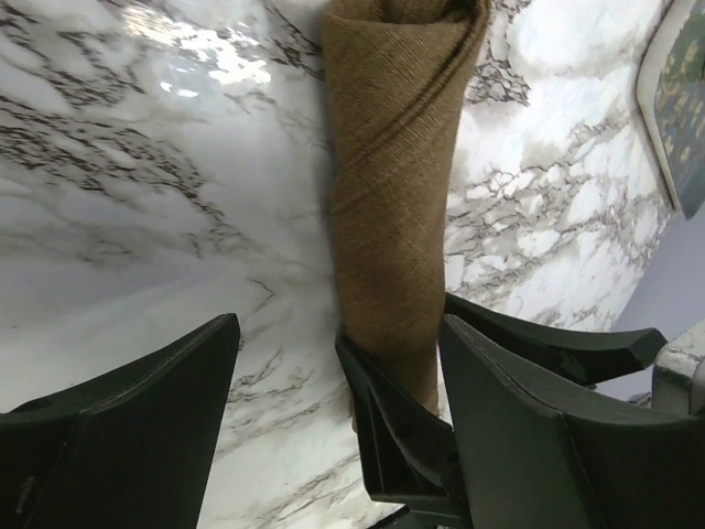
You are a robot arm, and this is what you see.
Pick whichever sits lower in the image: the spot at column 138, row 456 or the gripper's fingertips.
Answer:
the spot at column 138, row 456
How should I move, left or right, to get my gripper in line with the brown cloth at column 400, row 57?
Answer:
right
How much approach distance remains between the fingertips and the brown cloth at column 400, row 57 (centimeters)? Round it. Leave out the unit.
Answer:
7
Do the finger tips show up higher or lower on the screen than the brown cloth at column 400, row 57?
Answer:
lower
